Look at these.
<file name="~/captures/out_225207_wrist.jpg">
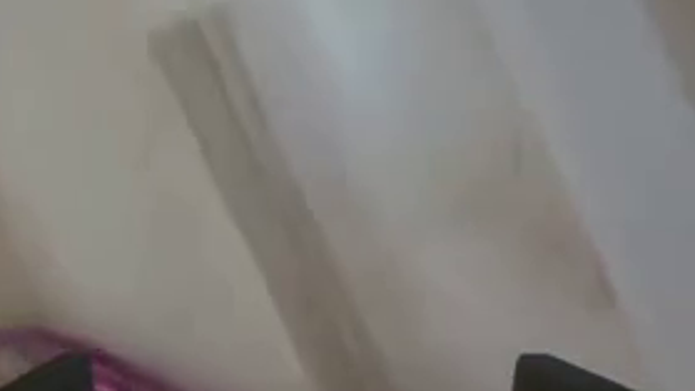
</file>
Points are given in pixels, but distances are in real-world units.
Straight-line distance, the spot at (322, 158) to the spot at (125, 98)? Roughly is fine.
0.05 metres
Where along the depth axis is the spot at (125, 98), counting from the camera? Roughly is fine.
0.21 metres
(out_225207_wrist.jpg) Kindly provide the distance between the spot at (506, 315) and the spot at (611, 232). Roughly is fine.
0.04 metres
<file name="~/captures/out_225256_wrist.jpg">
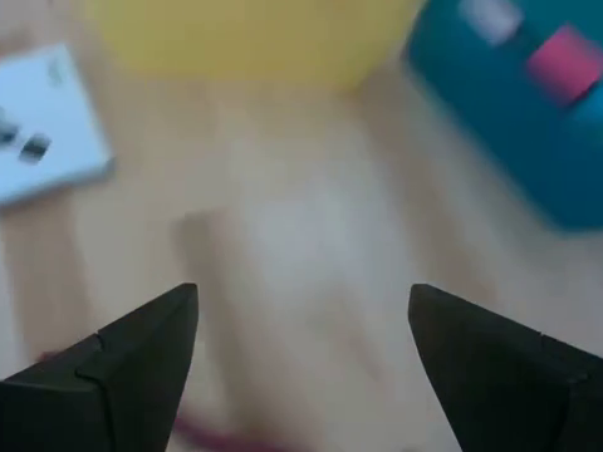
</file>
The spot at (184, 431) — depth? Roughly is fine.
0.20 metres
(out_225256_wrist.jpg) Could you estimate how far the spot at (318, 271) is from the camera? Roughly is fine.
0.24 metres
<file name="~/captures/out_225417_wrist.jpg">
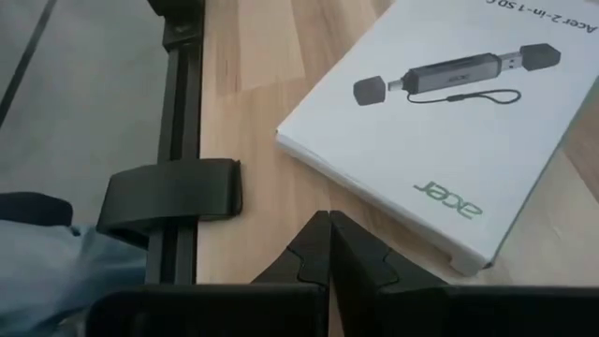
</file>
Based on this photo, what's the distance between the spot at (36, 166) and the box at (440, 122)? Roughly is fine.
1.42 metres
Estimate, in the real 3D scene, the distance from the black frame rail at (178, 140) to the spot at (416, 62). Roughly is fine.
0.11 metres
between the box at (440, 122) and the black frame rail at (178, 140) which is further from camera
the black frame rail
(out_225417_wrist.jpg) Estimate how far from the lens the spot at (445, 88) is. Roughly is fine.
0.11 metres
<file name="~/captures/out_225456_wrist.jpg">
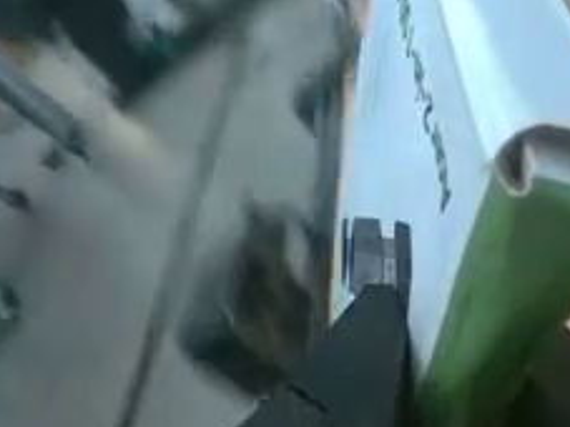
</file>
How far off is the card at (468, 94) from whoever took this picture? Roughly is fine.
0.06 metres
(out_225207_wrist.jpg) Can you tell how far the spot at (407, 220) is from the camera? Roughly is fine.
0.22 metres
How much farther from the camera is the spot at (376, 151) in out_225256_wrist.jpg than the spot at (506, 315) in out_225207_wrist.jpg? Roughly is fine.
0.04 metres
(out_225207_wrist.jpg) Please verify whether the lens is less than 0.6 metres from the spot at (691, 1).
yes
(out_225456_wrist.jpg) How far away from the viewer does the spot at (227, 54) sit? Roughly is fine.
0.67 metres
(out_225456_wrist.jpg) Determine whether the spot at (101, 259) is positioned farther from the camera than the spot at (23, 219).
no
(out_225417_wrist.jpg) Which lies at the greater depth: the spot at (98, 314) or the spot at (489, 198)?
the spot at (489, 198)
